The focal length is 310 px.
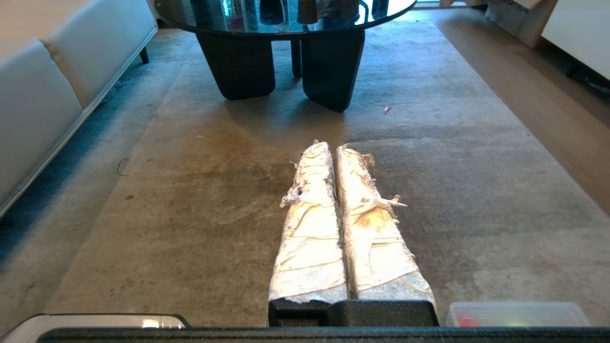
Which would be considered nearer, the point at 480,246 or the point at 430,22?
the point at 480,246

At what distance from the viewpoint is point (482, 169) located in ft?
3.351

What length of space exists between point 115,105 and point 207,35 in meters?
0.795

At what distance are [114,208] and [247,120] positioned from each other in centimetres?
57.5

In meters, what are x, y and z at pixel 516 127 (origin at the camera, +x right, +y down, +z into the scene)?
(0.816, -0.180, 1.180)

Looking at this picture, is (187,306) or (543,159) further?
(543,159)

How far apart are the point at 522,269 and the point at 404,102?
794 millimetres

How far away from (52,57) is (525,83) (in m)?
1.856

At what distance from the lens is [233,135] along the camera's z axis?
119.9cm

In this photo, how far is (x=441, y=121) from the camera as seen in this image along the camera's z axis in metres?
1.223

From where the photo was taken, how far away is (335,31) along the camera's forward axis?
2.706ft

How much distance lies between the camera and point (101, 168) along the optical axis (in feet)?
3.567

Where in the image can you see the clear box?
[517,314]

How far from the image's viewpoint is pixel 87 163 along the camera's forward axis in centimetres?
110.8

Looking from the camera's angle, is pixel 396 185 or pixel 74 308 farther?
pixel 396 185

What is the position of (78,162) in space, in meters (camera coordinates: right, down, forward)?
(-0.828, -0.042, 1.112)

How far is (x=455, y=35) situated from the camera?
1.835 m

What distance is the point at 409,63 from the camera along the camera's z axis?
62.61 inches
